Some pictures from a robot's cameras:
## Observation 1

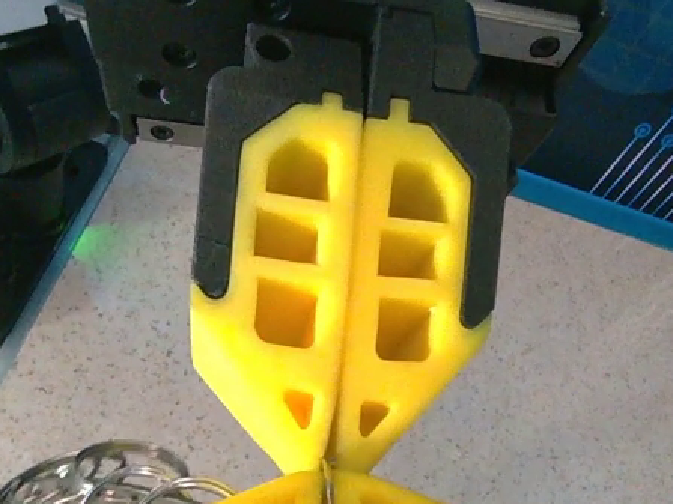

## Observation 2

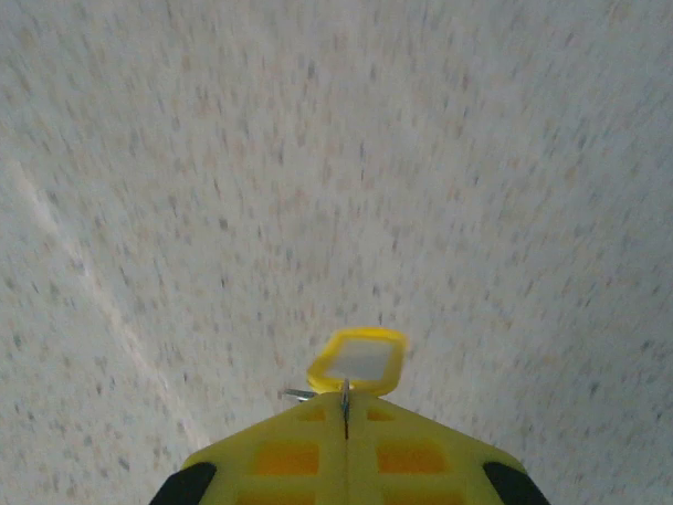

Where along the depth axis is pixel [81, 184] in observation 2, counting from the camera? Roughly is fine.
0.18 m

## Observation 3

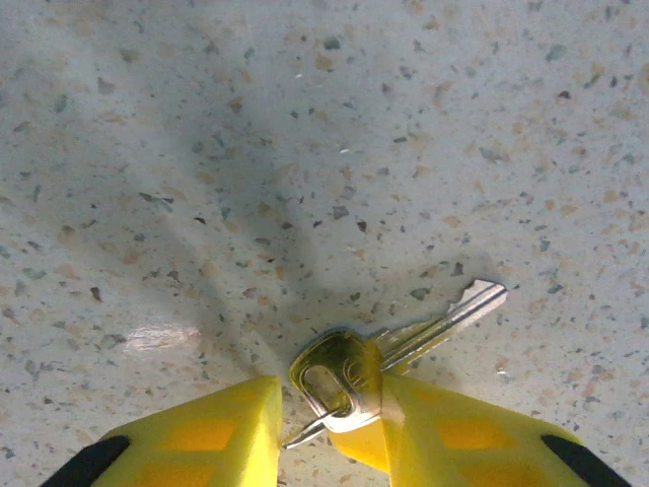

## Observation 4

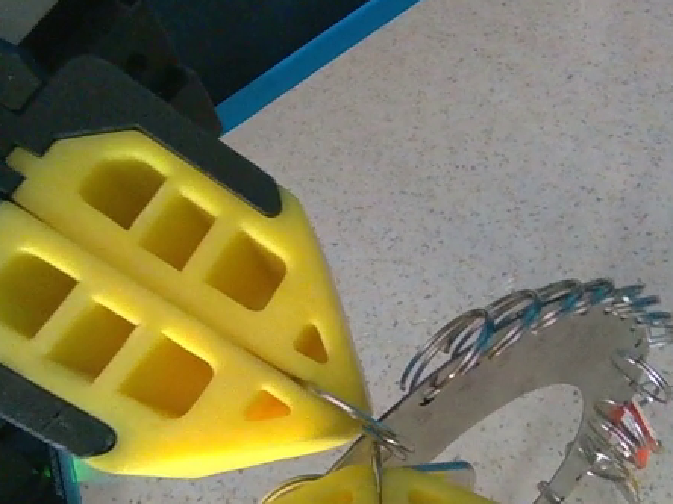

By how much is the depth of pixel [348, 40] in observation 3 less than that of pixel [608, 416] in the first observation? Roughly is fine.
0.42 m

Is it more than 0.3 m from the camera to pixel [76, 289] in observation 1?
Yes

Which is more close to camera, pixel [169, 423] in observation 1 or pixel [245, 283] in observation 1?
Pixel [245, 283] in observation 1

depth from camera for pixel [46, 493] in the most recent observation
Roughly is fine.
0.38 m

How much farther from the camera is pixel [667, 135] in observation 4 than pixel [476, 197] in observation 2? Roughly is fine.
0.19 m

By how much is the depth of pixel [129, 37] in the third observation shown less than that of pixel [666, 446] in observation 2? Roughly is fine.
0.13 m

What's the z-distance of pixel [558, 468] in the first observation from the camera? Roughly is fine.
0.43 m

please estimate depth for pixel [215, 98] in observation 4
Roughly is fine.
0.65 m

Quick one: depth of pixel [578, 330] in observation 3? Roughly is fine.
0.10 m

